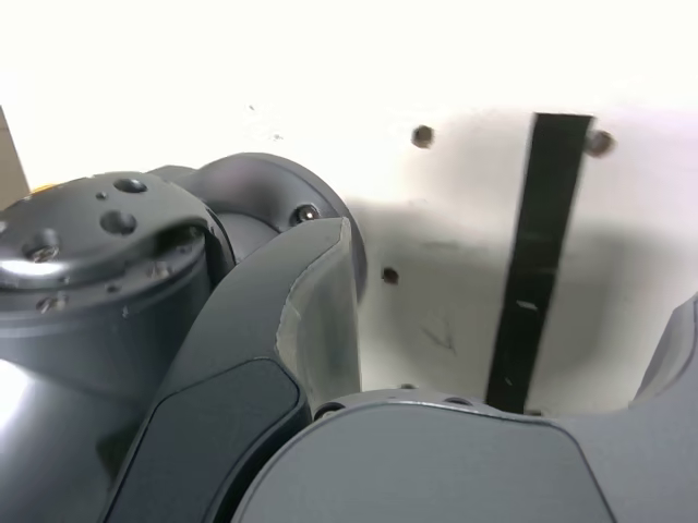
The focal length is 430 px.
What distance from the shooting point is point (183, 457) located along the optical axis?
2.38 inches

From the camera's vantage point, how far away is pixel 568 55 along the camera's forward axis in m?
0.14

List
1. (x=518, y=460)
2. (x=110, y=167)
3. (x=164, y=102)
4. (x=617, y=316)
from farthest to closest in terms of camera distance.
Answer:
(x=110, y=167) → (x=164, y=102) → (x=617, y=316) → (x=518, y=460)

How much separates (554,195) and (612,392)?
0.10 meters

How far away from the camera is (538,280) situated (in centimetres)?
18.3

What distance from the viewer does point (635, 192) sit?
0.16 m

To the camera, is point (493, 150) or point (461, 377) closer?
point (493, 150)

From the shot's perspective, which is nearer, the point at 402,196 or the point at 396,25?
the point at 396,25

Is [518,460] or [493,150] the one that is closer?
[518,460]

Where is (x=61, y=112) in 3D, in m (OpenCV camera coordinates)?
(-0.151, -0.080, 0.225)

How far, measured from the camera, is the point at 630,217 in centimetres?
16.1

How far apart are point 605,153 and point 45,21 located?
0.842ft

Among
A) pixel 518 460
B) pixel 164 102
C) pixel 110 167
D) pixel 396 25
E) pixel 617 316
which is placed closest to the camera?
pixel 518 460

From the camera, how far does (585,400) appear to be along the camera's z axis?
0.20 metres

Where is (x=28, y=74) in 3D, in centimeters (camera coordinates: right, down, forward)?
(-16.5, -9.8, 22.0)

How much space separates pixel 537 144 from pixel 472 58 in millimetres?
40

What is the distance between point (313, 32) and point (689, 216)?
0.16 m

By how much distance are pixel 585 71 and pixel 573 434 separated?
136mm

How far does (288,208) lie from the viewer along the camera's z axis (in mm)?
186

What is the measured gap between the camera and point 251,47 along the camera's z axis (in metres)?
0.18

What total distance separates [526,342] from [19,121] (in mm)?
295

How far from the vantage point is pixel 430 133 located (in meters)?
0.17

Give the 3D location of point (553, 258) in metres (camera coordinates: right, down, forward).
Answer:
(0.087, -0.001, 0.177)
